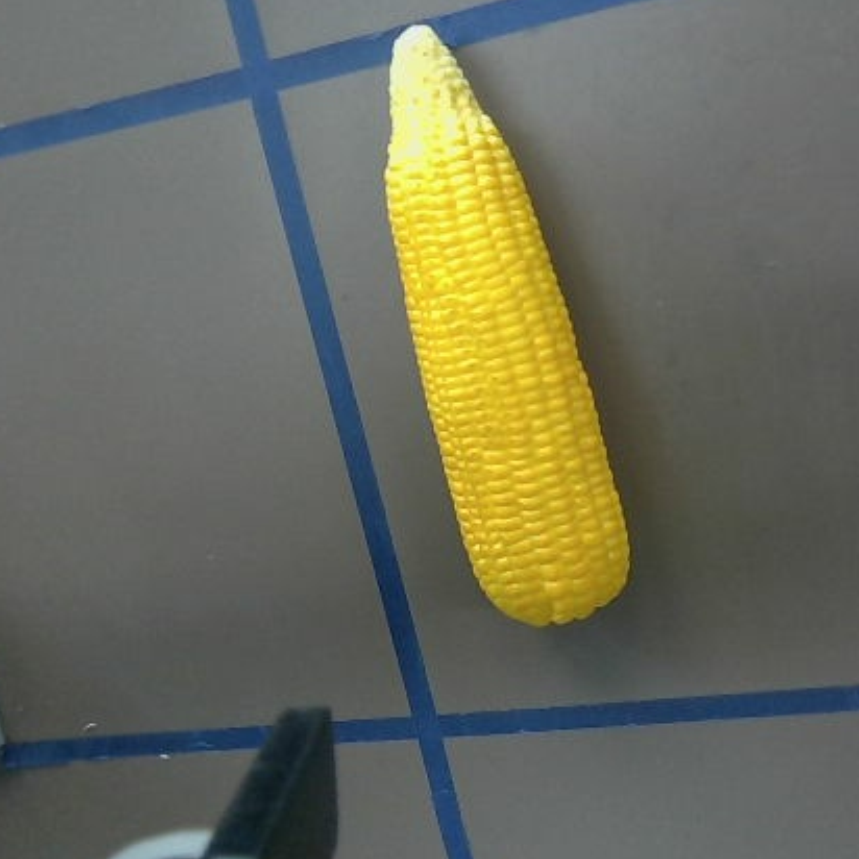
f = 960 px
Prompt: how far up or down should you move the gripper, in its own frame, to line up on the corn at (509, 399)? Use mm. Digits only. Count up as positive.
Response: 39

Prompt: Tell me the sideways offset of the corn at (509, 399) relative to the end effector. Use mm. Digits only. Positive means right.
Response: -23

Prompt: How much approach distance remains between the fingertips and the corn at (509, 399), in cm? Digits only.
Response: 12.4

